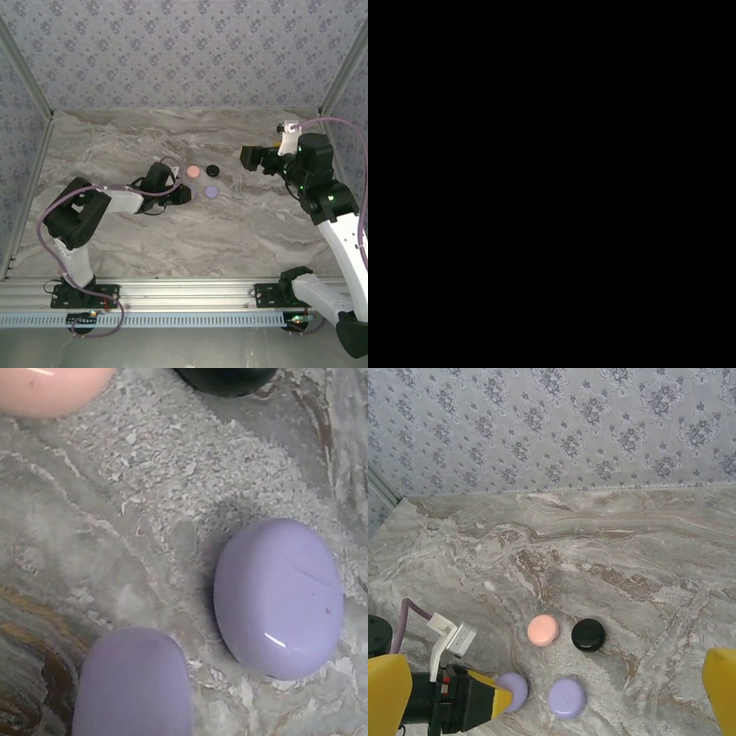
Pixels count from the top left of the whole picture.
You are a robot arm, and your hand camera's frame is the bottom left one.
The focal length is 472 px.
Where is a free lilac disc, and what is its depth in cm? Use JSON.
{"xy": [277, 599], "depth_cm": 13.4}
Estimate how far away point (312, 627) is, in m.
0.141
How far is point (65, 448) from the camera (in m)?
0.118
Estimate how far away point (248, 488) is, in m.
0.160
